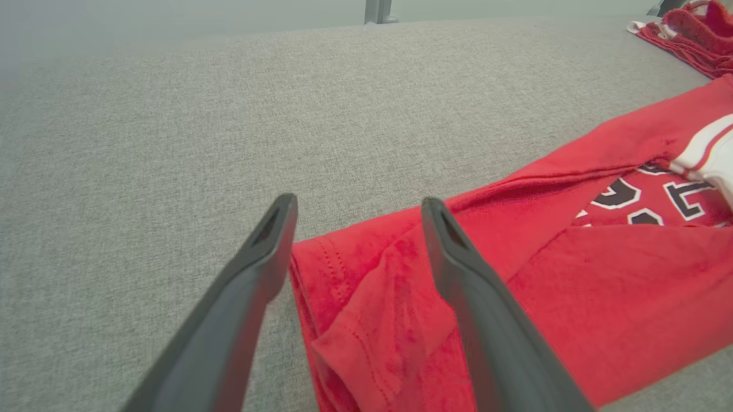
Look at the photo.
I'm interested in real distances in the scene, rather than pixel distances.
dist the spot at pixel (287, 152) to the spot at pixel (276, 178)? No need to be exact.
2cm.
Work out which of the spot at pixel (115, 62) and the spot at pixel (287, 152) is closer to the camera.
The spot at pixel (287, 152).
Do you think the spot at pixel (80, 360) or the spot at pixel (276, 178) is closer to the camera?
The spot at pixel (80, 360).
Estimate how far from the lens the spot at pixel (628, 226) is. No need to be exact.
17cm.
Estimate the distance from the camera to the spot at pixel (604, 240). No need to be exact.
17cm.
